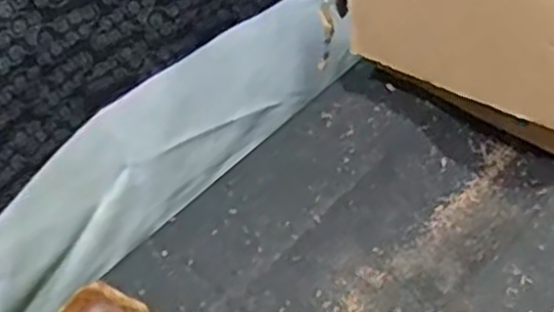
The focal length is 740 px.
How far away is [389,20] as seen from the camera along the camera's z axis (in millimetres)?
599

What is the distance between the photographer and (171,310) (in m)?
0.569

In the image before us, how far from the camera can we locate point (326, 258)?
1.955 feet

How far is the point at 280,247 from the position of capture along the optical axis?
1.953ft

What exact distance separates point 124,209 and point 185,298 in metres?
0.344

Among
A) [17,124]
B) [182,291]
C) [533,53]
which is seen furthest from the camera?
[17,124]

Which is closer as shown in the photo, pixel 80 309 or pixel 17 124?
pixel 80 309

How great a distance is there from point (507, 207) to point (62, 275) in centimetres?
48.9

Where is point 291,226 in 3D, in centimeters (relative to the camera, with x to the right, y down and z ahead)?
(1.3, 5.7, 60.6)

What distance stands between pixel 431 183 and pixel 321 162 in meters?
0.099

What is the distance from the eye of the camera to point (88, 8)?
0.732 metres

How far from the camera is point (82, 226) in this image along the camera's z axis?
85.1cm

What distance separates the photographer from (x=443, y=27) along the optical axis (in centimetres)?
56.6

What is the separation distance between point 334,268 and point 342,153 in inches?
4.18

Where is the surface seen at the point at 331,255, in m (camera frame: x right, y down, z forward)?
(0.045, 0.079, 0.598)

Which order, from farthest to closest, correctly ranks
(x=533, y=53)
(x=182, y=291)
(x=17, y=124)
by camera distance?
(x=17, y=124) → (x=182, y=291) → (x=533, y=53)

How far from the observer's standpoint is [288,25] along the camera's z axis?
35.84 inches

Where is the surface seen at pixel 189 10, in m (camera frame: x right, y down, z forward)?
(-0.091, -0.156, 0.805)

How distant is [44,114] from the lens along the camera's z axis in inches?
29.16

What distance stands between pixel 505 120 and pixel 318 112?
176mm

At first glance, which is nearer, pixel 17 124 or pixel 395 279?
pixel 395 279

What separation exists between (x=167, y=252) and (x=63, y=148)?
23.6 centimetres
